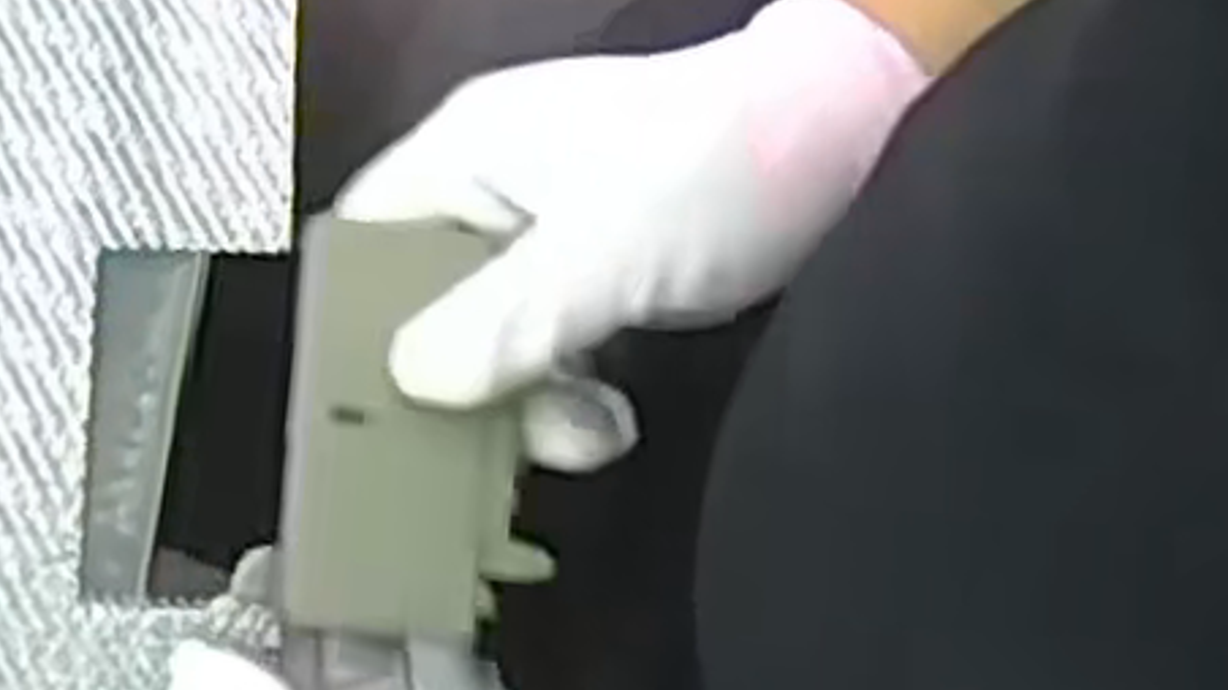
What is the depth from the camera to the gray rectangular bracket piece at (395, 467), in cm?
42.2
